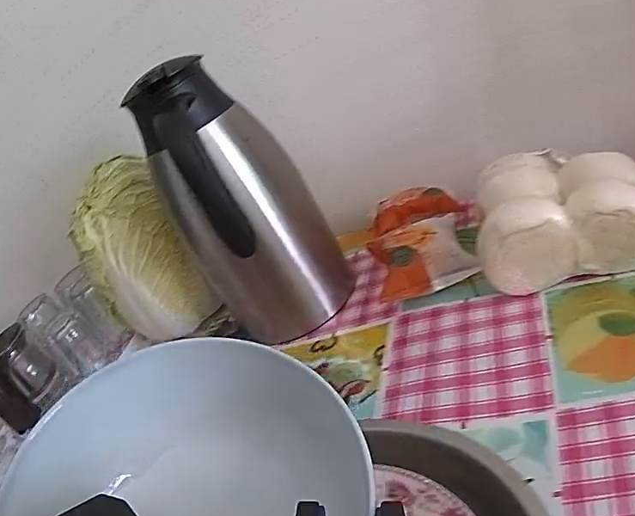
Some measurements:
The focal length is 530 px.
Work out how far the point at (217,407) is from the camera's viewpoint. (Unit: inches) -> 6.4
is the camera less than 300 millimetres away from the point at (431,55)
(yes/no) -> no
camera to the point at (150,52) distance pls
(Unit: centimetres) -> 56.8
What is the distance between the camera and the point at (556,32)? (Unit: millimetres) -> 471
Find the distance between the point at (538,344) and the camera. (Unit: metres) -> 0.345
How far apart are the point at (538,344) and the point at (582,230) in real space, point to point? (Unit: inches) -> 3.6
